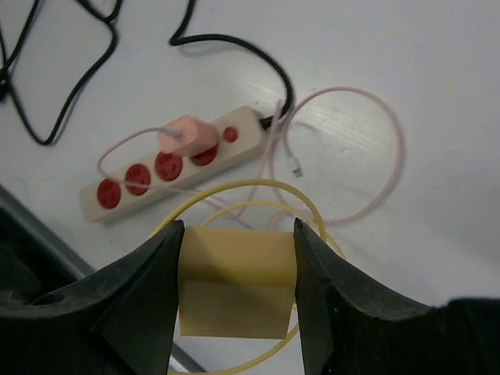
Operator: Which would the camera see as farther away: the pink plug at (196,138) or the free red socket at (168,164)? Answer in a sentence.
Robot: Of the pink plug at (196,138) and the free red socket at (168,164), the camera is farther from the free red socket.
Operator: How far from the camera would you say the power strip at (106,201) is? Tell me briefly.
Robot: The depth of the power strip at (106,201) is 446 mm.
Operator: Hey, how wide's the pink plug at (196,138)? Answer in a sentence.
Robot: The width across the pink plug at (196,138) works out to 55 mm.
